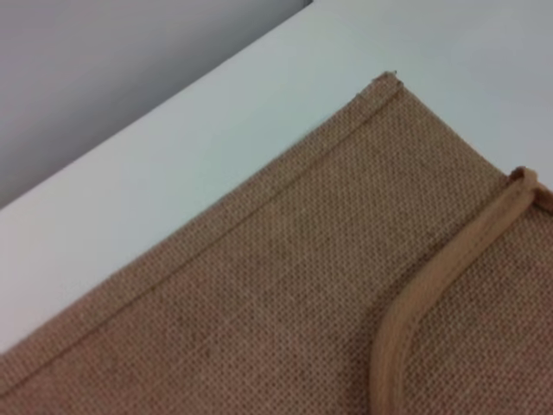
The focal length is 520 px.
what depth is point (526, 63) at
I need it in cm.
36 cm
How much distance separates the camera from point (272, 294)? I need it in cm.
24 cm
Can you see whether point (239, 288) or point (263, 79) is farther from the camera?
point (263, 79)
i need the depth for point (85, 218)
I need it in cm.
29 cm
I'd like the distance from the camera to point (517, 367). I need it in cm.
23 cm
